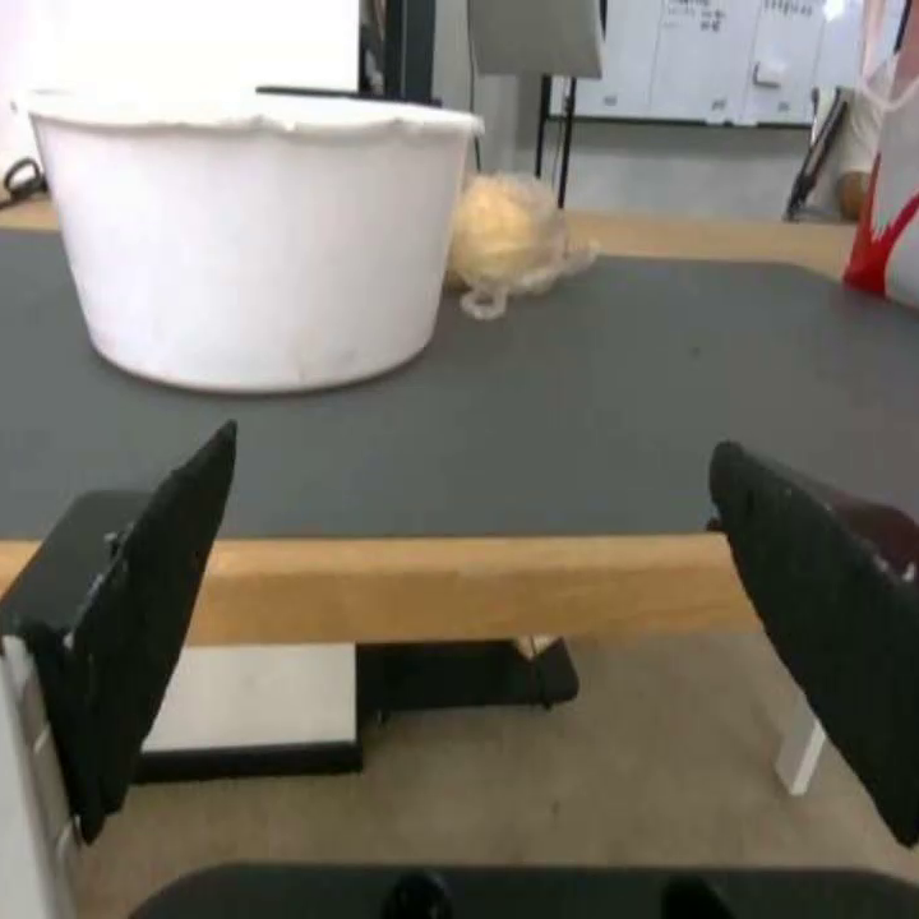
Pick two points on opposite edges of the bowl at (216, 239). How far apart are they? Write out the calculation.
Real size ≈ 18.4 cm
Opposite edges: (63, 239), (449, 239)
Size in the image = 449 - 63 = 386 px
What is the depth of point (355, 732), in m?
1.12
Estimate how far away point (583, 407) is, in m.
0.31
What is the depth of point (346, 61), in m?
0.76
